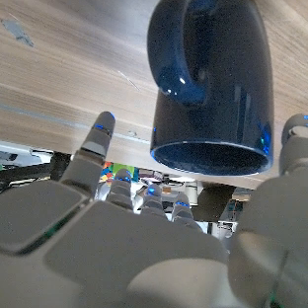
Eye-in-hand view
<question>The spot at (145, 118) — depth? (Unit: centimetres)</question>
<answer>Maybe 36cm.</answer>
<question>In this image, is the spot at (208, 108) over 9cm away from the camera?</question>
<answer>Yes.</answer>
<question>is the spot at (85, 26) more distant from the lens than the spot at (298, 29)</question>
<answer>Yes.</answer>
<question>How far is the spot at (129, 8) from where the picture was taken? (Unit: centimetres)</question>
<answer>18cm or so.</answer>
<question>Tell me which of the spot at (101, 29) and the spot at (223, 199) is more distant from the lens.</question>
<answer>I think the spot at (223, 199).</answer>
